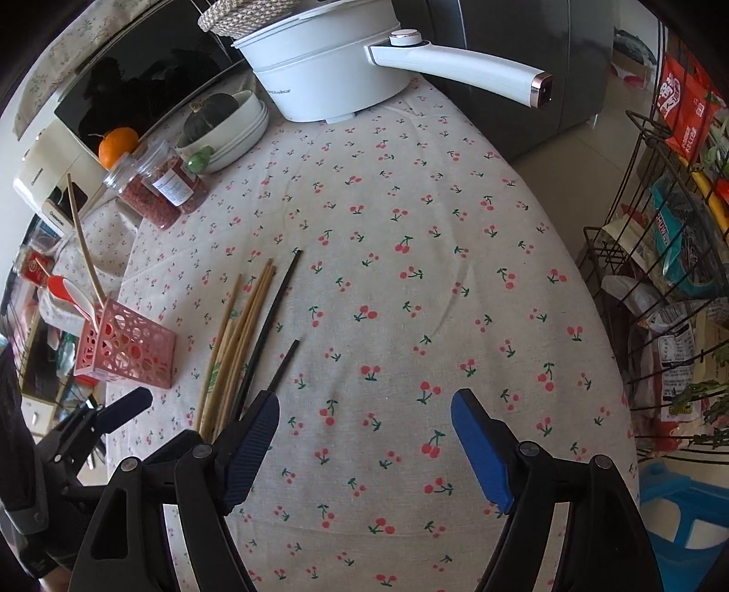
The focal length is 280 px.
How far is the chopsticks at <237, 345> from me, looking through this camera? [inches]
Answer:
9.0in.
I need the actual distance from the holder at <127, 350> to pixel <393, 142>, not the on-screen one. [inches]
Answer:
14.2in.
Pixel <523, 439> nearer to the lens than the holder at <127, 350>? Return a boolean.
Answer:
True
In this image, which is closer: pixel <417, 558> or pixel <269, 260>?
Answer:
Pixel <417, 558>.
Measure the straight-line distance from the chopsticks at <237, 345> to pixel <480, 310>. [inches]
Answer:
7.9in.
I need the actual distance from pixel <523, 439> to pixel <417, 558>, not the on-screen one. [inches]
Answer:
4.1in.
